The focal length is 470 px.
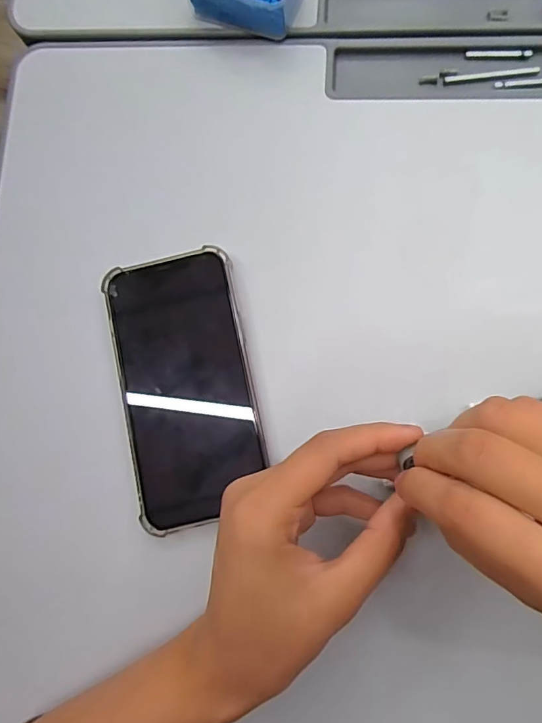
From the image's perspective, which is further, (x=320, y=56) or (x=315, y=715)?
(x=320, y=56)

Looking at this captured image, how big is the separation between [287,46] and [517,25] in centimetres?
15.5

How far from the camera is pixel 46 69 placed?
12.66 inches

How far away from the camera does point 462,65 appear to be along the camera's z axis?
297mm

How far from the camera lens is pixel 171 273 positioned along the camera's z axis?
294mm

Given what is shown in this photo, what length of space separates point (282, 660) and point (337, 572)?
4.4 centimetres

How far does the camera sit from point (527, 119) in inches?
11.30

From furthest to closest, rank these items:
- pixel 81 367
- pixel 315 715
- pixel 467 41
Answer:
pixel 81 367 → pixel 467 41 → pixel 315 715

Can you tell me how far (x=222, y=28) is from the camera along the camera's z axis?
12.47 inches

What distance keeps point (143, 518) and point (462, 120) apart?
32.0cm

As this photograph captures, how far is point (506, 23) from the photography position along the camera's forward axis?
0.296 m

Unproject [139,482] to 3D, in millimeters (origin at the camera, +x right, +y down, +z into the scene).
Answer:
(-77, 71, 287)

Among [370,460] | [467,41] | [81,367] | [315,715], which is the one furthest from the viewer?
[81,367]

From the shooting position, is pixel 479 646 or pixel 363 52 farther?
pixel 363 52

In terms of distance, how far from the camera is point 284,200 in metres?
0.304

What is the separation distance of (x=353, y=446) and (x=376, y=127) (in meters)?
0.222

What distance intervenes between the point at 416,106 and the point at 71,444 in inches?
15.57

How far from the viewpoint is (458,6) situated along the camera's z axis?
0.990ft

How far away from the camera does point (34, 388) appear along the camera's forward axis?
0.395 meters

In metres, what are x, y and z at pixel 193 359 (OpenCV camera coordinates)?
(-0.046, -0.002, 0.286)

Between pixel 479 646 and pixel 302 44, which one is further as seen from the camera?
pixel 302 44

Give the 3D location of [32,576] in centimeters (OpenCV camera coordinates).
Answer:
(-18.8, 17.0, 39.3)

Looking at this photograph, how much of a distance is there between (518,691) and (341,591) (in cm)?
16.3
